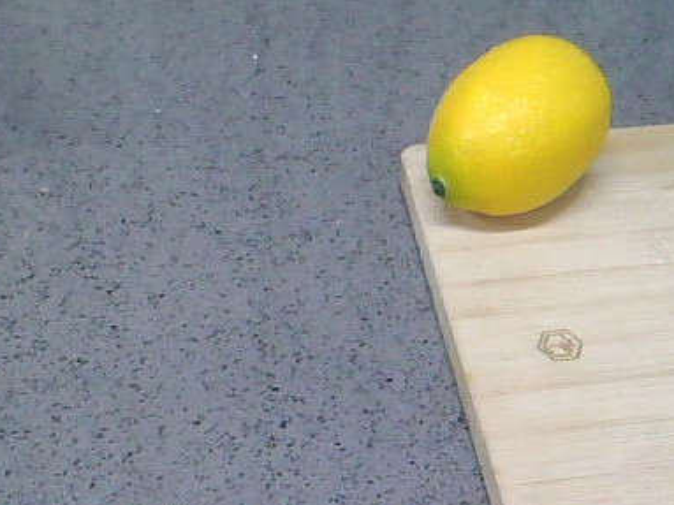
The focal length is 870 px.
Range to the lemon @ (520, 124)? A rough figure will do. 34 centimeters
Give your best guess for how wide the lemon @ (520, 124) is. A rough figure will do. 8 centimeters
